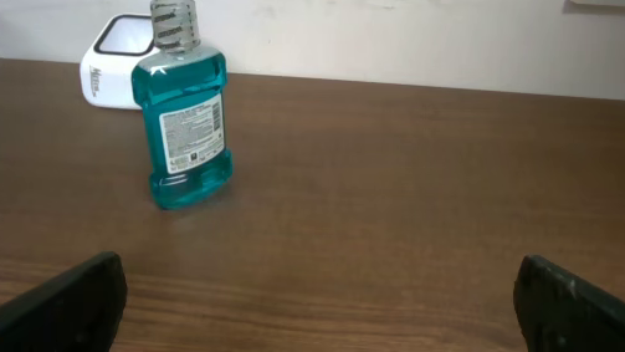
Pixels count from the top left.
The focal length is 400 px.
the bottle near <179, 77> left or right of hand - Left.
the bottle near <179, 77> distance along gripper axis - 0.22 metres.
